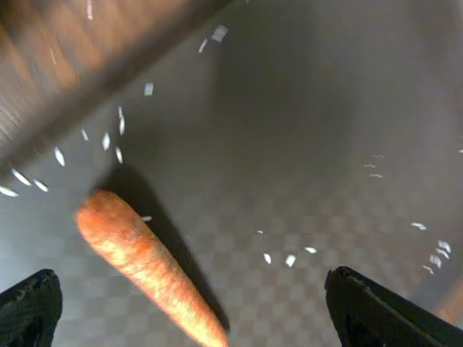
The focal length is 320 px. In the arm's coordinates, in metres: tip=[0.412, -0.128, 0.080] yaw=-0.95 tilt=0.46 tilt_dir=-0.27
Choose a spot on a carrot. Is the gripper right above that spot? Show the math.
Carrot: at (118, 236)
Where the gripper would land: (140, 218)
Offset right in the picture ≈ -0.012 m
Offset up in the picture ≈ -0.006 m
Picture right, in the arm's axes = (cos(yaw), sin(yaw)) = (cos(-0.95), sin(-0.95)) = (0.582, -0.813)
Picture up, in the arm's axes = (-sin(yaw), cos(yaw)) = (0.813, 0.582)
Move = offset right × picture right + offset up × picture up = -0.012 × (0.582, -0.813) + (-0.006) × (0.813, 0.582) = (-0.012, 0.006) m
Goal = tip + move = (0.412, -0.128) + (-0.012, 0.006) = (0.400, -0.122) m
Length of the move = √((-0.012)² + 0.006²) = 0.013 m
Lined up (within 0.02 m)? 0.013 < 0.02, so yes
